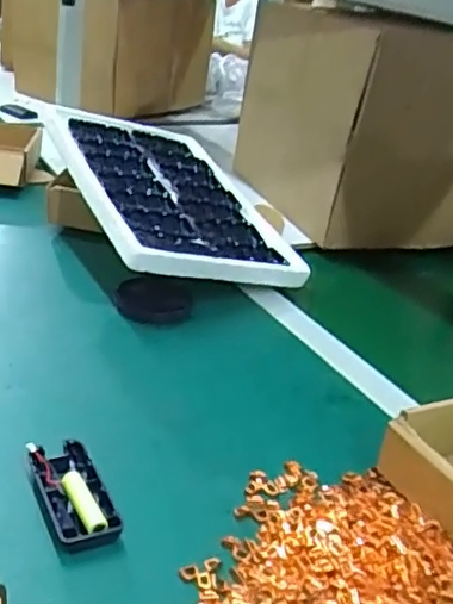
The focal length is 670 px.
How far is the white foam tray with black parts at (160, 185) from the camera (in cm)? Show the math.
Edge pixels: (44, 105), (307, 279)
True span ~ 40.8 cm
Apparent span = sqrt((307 - 44)**2 + (279 - 105)**2) = 315 px
Depth = focal length * true span / apparent span = 670 * 40.8 / 315 = 86.8 cm
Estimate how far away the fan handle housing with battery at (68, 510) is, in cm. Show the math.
Edge pixels: (34, 443), (79, 551)
True span ~ 8.4 cm
Apparent span = sqrt((79 - 34)**2 + (551 - 443)**2) = 117 px
Depth = focal length * true span / apparent span = 670 * 8.4 / 117 = 48.1 cm
